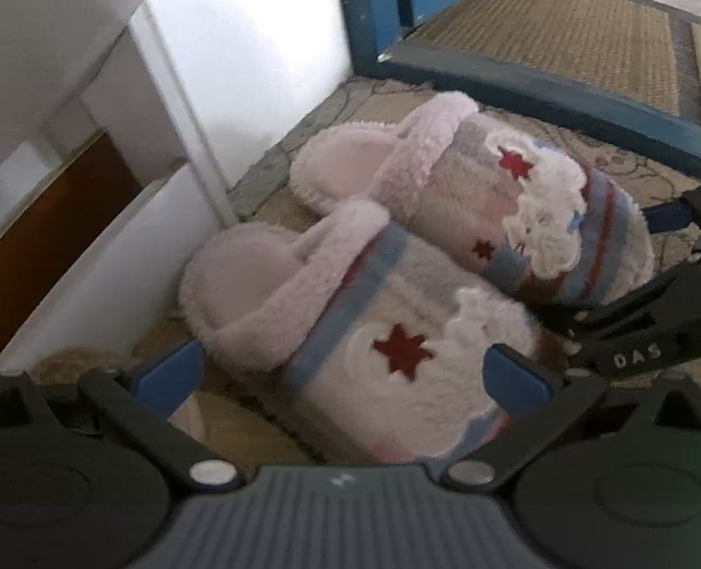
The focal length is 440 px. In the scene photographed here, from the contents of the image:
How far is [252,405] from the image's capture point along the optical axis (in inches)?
10.13

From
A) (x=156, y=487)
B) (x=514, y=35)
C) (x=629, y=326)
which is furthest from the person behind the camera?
(x=514, y=35)

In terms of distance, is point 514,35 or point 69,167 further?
point 514,35

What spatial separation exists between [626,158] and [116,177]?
452 mm

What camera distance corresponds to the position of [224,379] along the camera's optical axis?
271 mm

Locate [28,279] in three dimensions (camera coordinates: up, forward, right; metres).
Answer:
(-0.002, 0.301, -0.268)

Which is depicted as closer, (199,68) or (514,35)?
(199,68)

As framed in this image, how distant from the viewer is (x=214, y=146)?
0.339 m

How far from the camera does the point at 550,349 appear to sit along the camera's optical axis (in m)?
0.200

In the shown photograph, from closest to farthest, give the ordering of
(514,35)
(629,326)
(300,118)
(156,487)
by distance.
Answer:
1. (156,487)
2. (629,326)
3. (300,118)
4. (514,35)

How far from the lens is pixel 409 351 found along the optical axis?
19.1 centimetres

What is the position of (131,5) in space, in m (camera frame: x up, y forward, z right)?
(0.127, 0.157, -0.101)

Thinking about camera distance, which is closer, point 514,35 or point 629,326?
point 629,326

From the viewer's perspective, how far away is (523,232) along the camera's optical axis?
0.224 m

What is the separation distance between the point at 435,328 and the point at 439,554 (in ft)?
0.480

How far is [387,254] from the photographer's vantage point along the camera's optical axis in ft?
0.668

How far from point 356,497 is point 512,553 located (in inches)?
0.94

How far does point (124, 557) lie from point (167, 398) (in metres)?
0.071

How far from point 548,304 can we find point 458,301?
0.068m

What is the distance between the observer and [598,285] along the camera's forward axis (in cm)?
21.8

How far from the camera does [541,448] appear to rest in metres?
0.068

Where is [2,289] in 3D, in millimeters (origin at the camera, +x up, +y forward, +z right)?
(-11, 279, -282)

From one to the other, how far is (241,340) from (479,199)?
14.4 cm
